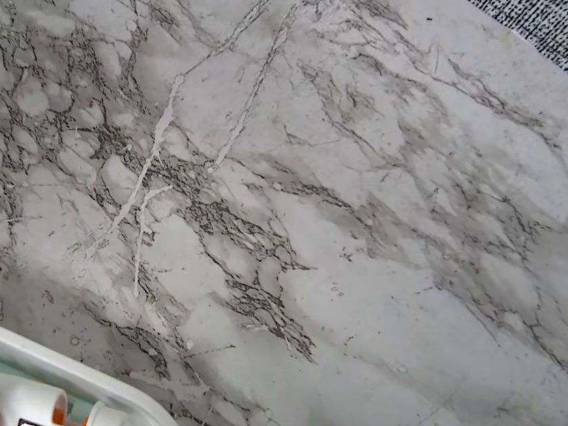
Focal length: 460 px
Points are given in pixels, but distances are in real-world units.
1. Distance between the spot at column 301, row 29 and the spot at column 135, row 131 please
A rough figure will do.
Roughly 0.17 m in a straight line.
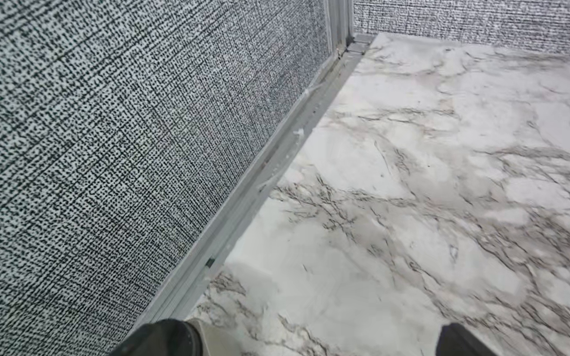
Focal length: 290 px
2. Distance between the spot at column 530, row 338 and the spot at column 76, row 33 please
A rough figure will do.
Roughly 0.41 m in a straight line.
